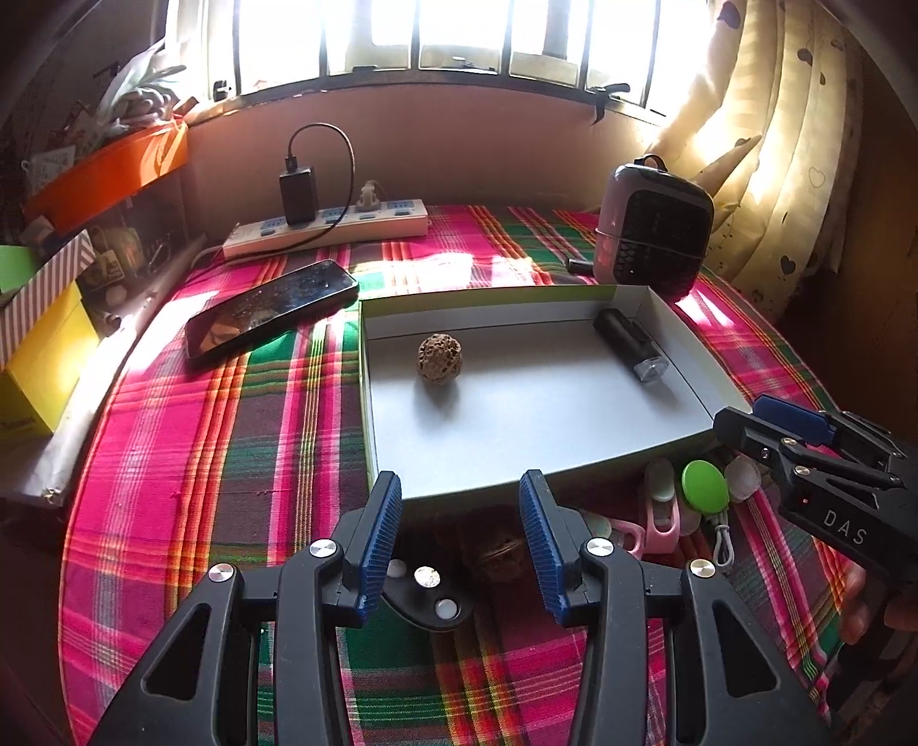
Q: Assuming x increases rightward, does the plaid cloth at 240,462 have a smaller x-coordinate than the image's centre pixel?
A: yes
Q: If you guide a person sharing the camera's view toward the plaid cloth at 240,462 by clock directions, with 12 straight ahead, is it closer to 3 o'clock or 9 o'clock?
A: 9 o'clock
